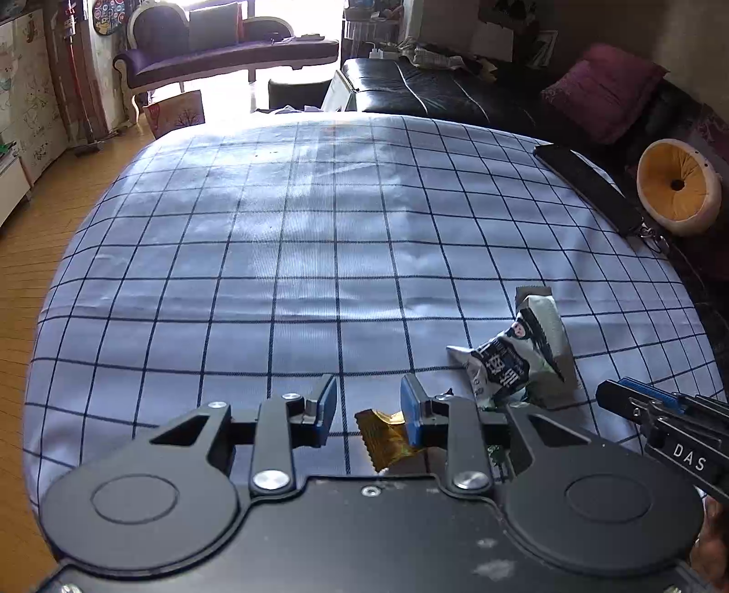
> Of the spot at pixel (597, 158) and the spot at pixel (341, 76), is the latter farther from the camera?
nope
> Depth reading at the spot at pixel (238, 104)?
199.8 cm
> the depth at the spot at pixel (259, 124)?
33.8 cm
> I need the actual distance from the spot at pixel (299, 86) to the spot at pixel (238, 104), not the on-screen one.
97.7 cm
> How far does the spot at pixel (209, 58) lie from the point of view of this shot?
162.4 cm
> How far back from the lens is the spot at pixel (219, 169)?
28.6 cm
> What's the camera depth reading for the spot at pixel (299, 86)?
134.7 cm
